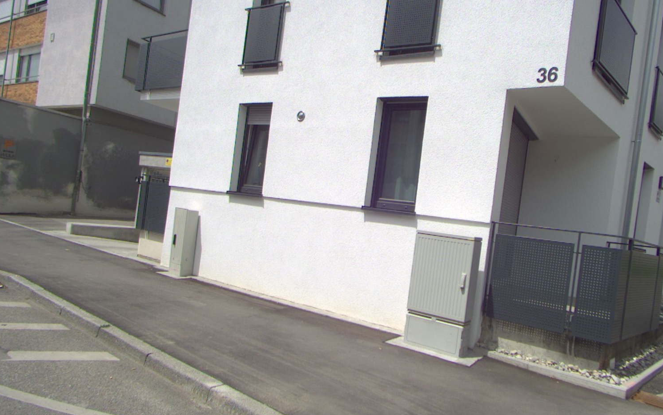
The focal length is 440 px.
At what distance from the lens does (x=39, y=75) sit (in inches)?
730

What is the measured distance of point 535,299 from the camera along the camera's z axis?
5.01 m

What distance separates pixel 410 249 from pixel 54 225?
38.9ft

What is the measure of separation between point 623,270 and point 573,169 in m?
2.97

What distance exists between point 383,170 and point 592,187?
11.4 feet

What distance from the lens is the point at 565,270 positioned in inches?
192

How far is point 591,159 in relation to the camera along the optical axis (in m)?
6.94

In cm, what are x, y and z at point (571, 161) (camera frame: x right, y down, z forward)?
(402, -74, 713)

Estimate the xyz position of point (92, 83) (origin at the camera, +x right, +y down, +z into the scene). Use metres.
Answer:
(-8.20, -4.09, 15.93)

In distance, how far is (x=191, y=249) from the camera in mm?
8415

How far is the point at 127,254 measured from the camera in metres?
10.3

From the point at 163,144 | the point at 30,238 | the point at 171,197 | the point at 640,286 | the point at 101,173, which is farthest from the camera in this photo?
the point at 163,144

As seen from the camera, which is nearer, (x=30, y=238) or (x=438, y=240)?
(x=438, y=240)

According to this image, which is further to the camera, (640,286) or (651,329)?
(651,329)

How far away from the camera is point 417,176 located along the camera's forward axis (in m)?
6.44

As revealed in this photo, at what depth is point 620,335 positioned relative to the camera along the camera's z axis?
4.71m

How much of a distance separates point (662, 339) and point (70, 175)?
17.2 m

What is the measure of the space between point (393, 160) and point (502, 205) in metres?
1.80

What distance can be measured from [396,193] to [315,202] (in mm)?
1297

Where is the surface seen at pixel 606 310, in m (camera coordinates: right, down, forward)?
(3.02, 1.08, 4.59)

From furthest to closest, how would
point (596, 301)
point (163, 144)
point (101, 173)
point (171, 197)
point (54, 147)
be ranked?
point (163, 144) > point (101, 173) > point (54, 147) > point (171, 197) > point (596, 301)

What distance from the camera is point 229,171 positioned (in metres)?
8.15

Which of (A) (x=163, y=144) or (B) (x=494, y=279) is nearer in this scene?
(B) (x=494, y=279)
